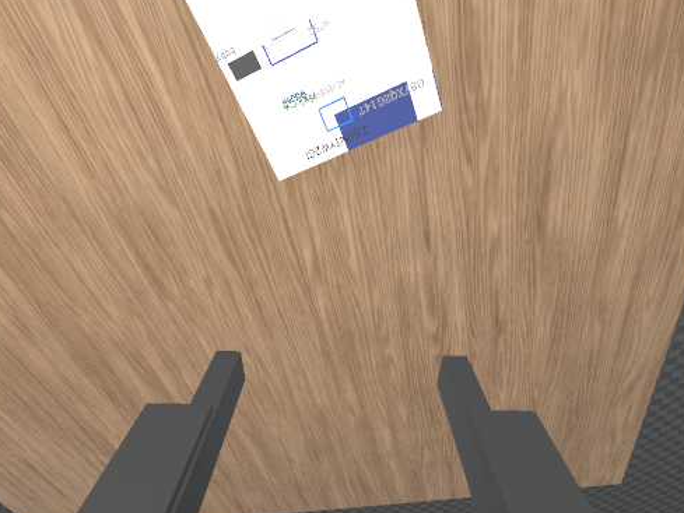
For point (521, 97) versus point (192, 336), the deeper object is point (192, 336).
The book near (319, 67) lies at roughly 22.8 cm from the camera.
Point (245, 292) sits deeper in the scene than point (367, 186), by 5.9 cm.
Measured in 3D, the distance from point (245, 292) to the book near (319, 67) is 23.6 cm.
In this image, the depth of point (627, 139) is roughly 27.7 cm.
